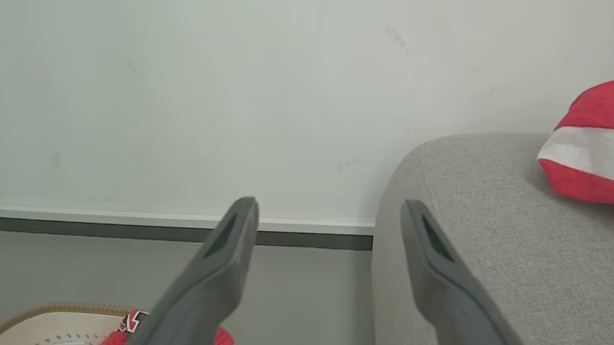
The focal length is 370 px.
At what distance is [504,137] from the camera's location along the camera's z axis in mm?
436

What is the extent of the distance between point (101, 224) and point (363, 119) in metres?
0.601

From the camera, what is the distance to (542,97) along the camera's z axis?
56.1cm

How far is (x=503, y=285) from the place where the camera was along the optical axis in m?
0.253

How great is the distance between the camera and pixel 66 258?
0.770 m

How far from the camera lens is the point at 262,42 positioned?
574 mm

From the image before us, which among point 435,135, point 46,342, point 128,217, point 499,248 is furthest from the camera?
point 128,217

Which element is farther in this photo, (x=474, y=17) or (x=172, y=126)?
(x=172, y=126)

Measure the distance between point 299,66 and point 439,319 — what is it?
0.549m

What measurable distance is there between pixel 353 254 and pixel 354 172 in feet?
0.631

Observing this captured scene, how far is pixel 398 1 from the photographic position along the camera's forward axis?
20.48 inches

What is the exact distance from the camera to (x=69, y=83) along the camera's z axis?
0.648 meters

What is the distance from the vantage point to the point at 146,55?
0.606m

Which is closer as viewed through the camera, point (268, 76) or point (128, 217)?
point (268, 76)

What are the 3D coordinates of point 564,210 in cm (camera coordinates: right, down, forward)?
(22.0, 3.2, 29.4)

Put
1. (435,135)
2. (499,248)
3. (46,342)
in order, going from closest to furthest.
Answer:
(499,248), (46,342), (435,135)

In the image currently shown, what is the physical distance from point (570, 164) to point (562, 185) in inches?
0.77

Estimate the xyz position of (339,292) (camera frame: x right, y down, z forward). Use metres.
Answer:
(0.059, 0.225, 0.675)

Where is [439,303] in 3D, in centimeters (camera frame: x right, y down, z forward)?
(2.9, 2.9, 7.7)

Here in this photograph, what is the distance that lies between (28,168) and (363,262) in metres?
0.699

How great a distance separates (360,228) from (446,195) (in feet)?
1.241

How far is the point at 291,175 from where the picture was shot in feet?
2.273

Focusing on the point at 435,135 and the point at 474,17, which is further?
the point at 435,135
